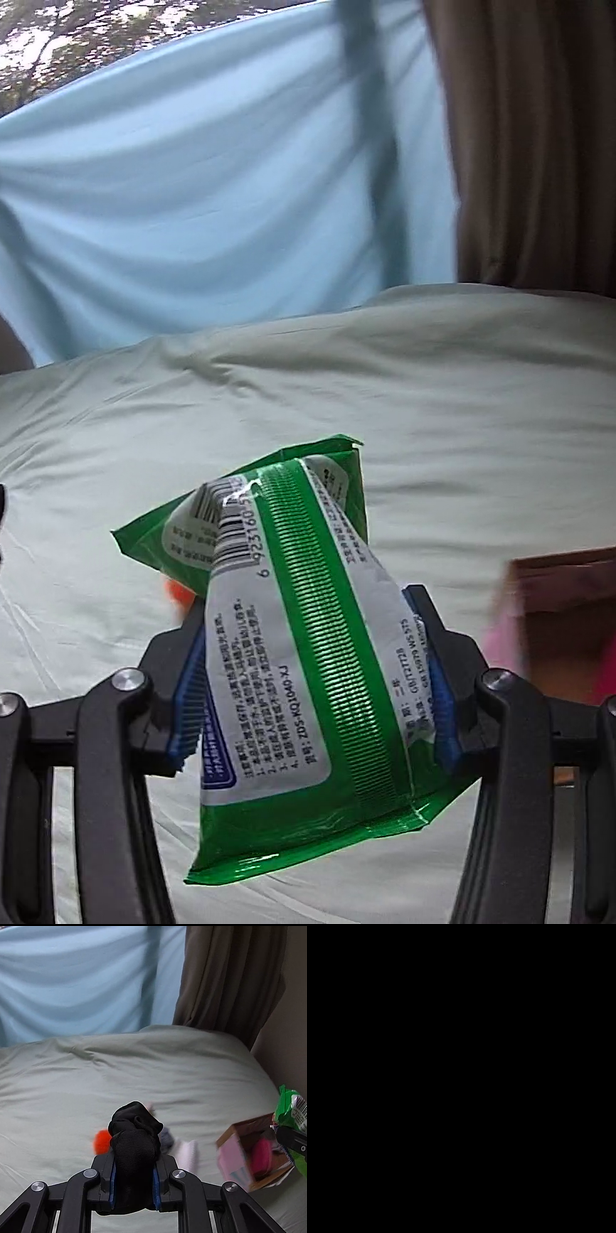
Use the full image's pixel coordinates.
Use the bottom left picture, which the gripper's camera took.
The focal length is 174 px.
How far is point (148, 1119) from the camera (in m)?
0.118
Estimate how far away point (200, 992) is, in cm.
61.2
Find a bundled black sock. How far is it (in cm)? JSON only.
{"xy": [135, 1147], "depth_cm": 9.5}
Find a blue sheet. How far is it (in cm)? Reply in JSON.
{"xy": [67, 990], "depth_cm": 71.0}
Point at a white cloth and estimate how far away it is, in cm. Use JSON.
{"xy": [188, 1154], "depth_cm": 39.1}
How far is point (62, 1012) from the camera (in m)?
0.800
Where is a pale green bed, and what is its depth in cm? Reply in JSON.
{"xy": [22, 1122], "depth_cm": 43.3}
